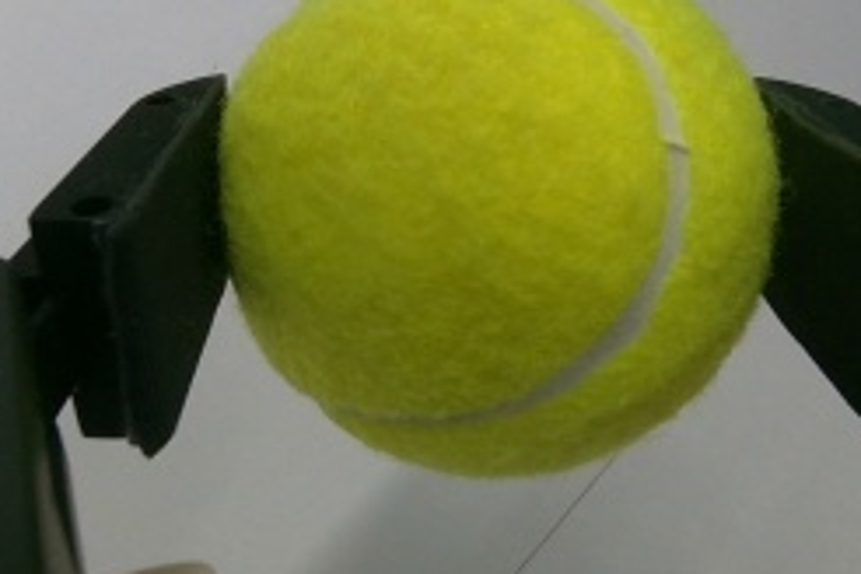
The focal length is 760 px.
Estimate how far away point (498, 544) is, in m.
0.178
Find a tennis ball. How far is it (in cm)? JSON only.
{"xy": [502, 169], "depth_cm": 7.9}
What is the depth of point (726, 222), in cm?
8.3
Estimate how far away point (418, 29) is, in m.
0.083
